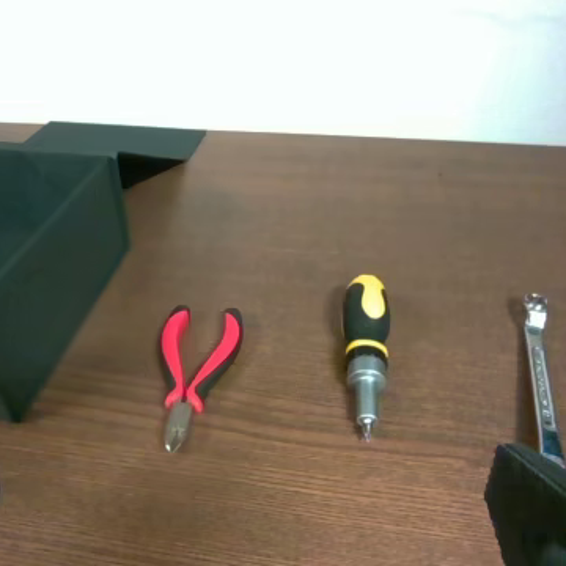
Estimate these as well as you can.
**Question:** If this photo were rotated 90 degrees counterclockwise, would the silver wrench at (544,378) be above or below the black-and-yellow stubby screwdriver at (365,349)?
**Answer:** above

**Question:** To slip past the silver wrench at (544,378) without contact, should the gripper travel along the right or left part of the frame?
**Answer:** left

